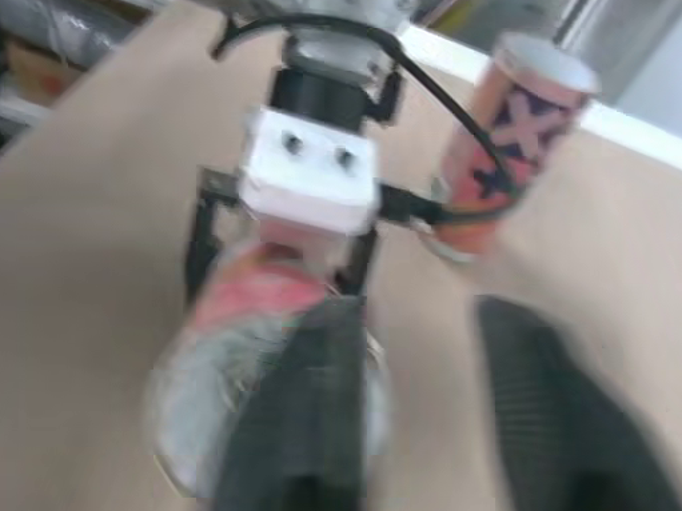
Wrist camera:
### Compute the depth of pixel (286, 78) in camera coordinates. (in centimeters)
24.4 centimeters

### Compute the depth of pixel (474, 256) in camera coordinates. (in centimeters)
38.5 centimeters

### Compute the depth of pixel (466, 180) in camera coordinates. (in centimeters)
34.7 centimeters

### Compute the depth of pixel (226, 359) in camera coordinates. (in centimeters)
14.5 centimeters

